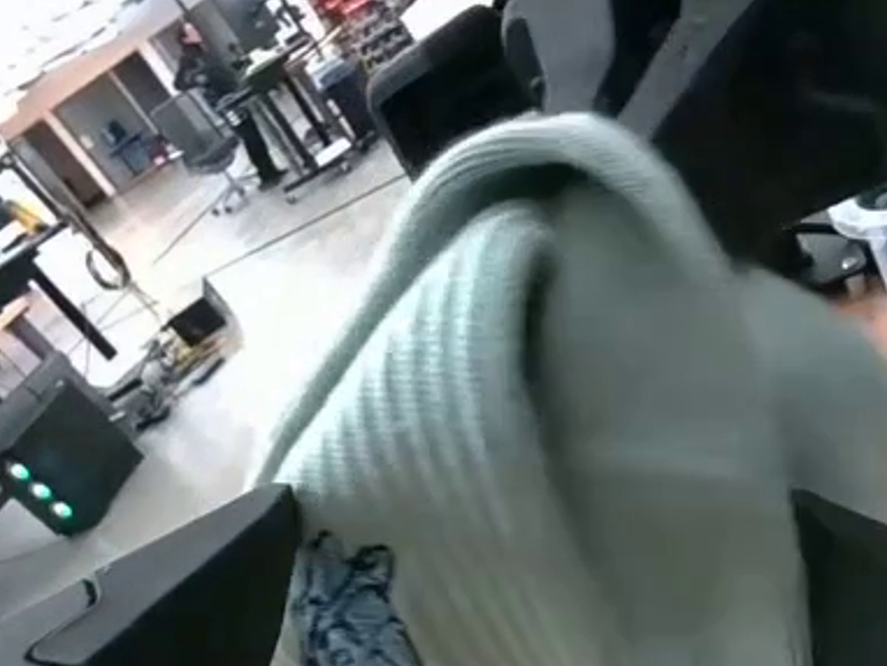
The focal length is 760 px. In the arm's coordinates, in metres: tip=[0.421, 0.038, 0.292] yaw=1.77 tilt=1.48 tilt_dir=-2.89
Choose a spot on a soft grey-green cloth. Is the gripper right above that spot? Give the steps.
Soft grey-green cloth: pixel (583, 391)
Where the gripper would land: (541, 538)
Offset right in the image ≈ 0.015 m
Offset up in the image ≈ -0.005 m (measured parallel to the ground, though from here the point appears above the landing spot)
Image right, in the arm's axes = (cos(yaw), sin(yaw)) = (cos(1.77), sin(1.77)) = (-0.198, 0.980)
Image up, in the arm's axes = (-sin(yaw), cos(yaw)) = (-0.980, -0.198)
Move = offset right · image right + offset up · image up = 0.015 · (-0.198, 0.980) + (-0.005) · (-0.980, -0.198) = (0.002, 0.016) m
New position = tip + move = (0.421, 0.038) + (0.002, 0.016) = (0.423, 0.054) m
Distance to move = √(0.002² + 0.016²) = 0.016 m
Lined up (within 0.02 m)? 0.016 < 0.02, so yes
